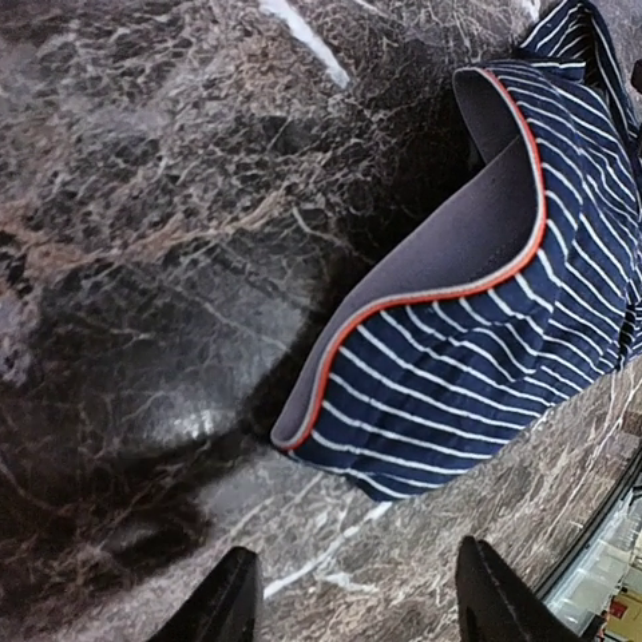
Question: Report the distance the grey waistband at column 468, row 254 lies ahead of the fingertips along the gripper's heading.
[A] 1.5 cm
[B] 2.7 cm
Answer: [B]

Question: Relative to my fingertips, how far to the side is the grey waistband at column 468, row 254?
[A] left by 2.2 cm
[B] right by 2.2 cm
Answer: [B]

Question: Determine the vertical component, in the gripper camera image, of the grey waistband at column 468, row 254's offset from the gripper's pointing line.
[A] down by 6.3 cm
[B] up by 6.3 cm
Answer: [B]

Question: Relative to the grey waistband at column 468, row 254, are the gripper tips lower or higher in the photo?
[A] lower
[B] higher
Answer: [A]

